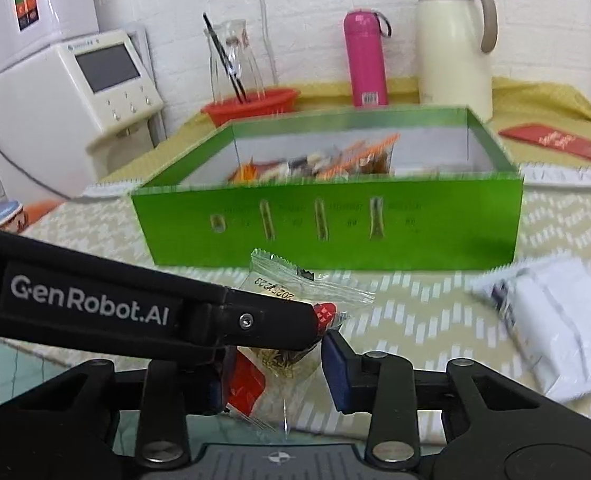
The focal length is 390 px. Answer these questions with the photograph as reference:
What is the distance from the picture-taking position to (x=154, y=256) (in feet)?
1.020

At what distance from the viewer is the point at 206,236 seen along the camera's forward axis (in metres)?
0.285

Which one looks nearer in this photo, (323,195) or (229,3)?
(323,195)

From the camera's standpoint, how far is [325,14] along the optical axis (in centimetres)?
66.8

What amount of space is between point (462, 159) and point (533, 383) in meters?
0.298

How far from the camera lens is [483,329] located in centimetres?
20.0

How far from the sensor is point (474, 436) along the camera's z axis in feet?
0.189

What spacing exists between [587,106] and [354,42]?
1.538 feet

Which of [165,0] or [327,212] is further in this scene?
[165,0]

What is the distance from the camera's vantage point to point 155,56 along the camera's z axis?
80.1 cm

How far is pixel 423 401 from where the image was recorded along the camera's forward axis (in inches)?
3.43

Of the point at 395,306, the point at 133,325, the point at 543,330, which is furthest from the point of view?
the point at 395,306

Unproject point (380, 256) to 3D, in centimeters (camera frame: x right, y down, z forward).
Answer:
(5.6, 1.1, 25.7)

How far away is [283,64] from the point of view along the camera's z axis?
0.742 metres

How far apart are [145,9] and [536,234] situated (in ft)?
2.898

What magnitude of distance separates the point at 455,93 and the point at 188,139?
49.6 centimetres

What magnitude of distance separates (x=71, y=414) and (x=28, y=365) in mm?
224

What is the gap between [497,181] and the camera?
0.210m

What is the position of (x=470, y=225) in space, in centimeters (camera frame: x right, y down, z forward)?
(10.9, -0.9, 23.0)

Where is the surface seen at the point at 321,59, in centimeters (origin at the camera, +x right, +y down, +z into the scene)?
(5.4, -35.2, 71.5)

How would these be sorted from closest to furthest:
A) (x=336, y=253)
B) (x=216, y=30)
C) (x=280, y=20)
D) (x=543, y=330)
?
(x=543, y=330) < (x=336, y=253) < (x=216, y=30) < (x=280, y=20)

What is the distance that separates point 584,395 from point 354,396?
0.471 ft

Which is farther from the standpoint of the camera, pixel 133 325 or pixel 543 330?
pixel 543 330
